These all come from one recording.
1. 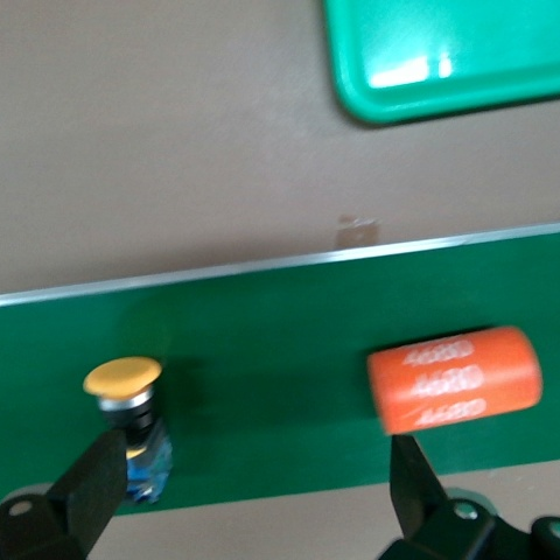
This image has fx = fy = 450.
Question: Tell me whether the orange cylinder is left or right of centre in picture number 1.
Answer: Right

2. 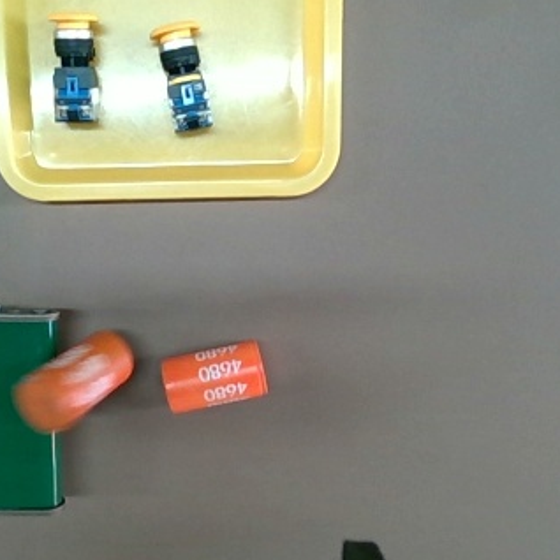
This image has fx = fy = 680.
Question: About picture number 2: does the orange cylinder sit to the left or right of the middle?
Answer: Left

